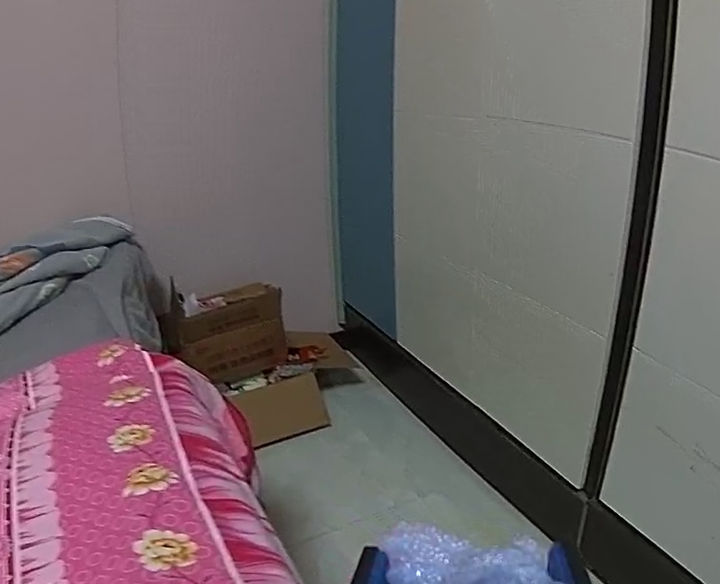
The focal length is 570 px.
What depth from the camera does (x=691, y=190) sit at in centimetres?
64.7

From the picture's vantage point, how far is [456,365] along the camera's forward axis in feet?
4.256

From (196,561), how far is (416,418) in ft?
3.967

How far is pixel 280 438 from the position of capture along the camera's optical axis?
148.6cm

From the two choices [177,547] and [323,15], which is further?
[323,15]

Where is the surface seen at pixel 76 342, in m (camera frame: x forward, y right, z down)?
(0.891, -0.492, 0.061)

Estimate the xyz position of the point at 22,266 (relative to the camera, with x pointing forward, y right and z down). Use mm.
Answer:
(1090, -745, -98)

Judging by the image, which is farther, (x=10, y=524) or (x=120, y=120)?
(x=120, y=120)

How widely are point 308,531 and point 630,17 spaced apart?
3.795ft

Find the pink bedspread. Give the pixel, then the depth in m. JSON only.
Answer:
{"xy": [35, 533], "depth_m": 0.410}

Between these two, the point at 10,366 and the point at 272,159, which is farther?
the point at 272,159

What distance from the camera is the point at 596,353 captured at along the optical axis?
86.5 centimetres

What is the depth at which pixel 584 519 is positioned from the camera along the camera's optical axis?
0.949 metres

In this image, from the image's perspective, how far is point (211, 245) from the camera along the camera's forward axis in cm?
166.6

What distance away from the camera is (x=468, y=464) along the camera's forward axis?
133.8cm

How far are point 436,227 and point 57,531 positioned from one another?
3.306 ft

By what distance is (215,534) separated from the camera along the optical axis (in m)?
0.423

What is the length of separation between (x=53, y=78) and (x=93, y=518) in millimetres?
1342

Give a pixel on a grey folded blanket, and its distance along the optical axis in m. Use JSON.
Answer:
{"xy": [26, 280], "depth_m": 1.080}
